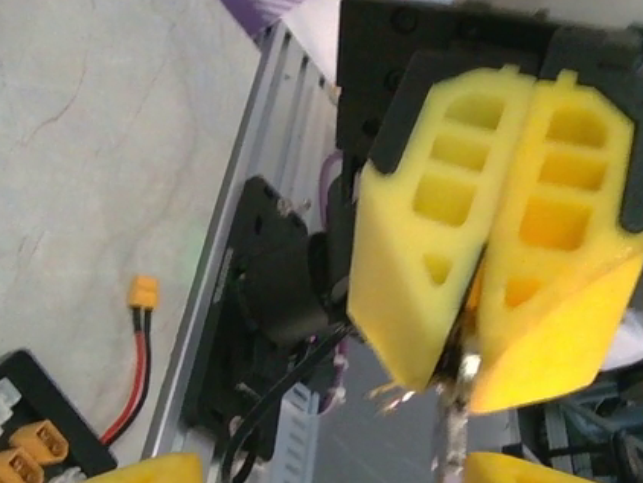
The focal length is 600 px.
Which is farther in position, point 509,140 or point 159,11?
point 159,11

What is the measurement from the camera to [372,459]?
47.2cm

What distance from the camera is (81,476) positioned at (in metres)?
0.242

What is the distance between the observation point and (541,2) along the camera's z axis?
137 mm

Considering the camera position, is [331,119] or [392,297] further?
[331,119]

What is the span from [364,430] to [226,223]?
0.673 feet

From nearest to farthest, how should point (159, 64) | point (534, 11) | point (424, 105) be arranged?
1. point (424, 105)
2. point (534, 11)
3. point (159, 64)

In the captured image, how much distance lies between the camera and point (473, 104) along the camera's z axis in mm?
117

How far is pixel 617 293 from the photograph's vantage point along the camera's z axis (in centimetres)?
9.3

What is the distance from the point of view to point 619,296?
0.309ft

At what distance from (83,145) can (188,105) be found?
108 millimetres

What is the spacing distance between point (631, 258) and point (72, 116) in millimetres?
305

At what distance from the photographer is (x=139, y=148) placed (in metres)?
0.362

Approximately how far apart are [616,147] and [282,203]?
1.187 ft

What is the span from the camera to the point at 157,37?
0.414m

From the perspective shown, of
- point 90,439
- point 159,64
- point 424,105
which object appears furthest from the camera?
point 159,64

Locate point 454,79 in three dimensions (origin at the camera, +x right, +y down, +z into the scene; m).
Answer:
(0.027, -0.032, 0.120)

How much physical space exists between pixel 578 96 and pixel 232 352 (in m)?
0.280

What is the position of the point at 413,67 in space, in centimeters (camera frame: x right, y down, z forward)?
(1.9, -3.5, 12.3)

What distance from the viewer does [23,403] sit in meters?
0.232

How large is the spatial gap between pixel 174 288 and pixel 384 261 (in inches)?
10.51

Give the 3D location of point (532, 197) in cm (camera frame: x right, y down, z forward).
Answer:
(3.5, -0.7, 10.0)

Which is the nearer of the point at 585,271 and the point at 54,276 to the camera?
the point at 585,271
